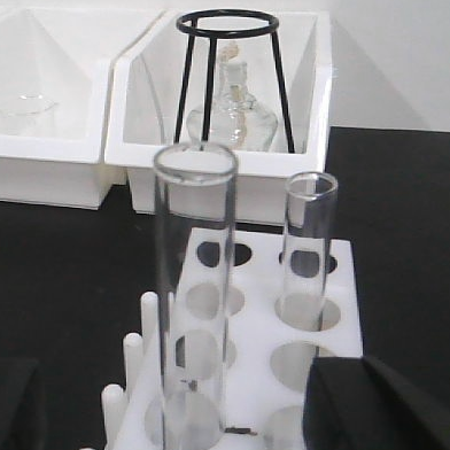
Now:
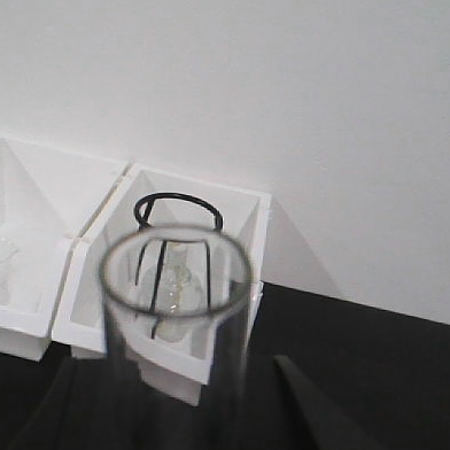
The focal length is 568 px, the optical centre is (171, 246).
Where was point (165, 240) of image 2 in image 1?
moved
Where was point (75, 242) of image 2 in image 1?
[115, 60]
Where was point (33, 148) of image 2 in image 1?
[60, 13]
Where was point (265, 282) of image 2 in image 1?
[333, 127]
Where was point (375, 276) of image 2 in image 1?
out of view
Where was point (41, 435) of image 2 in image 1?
on the gripper
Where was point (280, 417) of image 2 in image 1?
on the gripper
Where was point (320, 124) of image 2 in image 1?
out of view
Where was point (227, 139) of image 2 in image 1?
out of view
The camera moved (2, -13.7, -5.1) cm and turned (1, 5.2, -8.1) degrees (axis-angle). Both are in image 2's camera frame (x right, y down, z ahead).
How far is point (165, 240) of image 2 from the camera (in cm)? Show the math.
Match in image 1: it moved, so can't triangulate
Depth ≈ 10.9 cm
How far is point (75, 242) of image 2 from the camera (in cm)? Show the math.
Match in image 1: (115, 60)
Lens distortion: small
Without the rotation = (115, 60) rotated by (-1, -5.2, 8.1) degrees = (89, 59)
Shift in y = 59 - 242 = -183 px
Pixels from centre = 59 - 246 = -187 px
Depth = (focal length * move down - pixels from centre * move ahead) / shift = (568 * (-13.7) - (-187) * (-5.1)) / (-183) = (-7781.6 - 953.7) / (-183) = -8735.3 / (-183) = 47.7 cm
